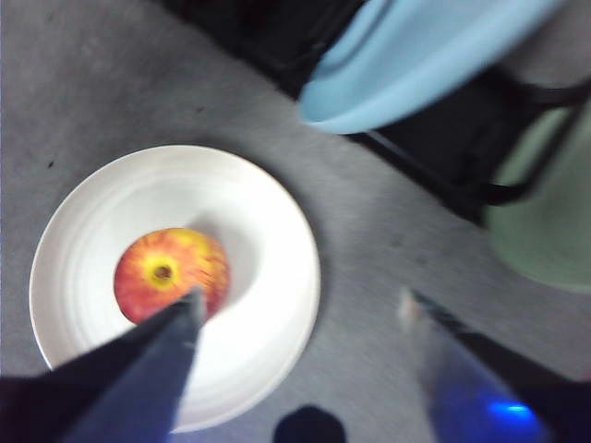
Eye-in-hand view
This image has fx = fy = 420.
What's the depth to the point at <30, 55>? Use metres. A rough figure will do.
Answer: About 0.33 metres.
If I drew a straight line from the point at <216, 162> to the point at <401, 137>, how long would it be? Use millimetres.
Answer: About 146 millimetres.
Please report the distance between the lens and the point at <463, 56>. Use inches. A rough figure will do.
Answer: About 7 inches.
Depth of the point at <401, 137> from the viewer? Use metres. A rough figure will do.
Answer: About 0.33 metres.
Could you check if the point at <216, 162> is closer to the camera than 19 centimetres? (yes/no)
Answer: No.
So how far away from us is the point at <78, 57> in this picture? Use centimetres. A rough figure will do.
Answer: About 34 centimetres.
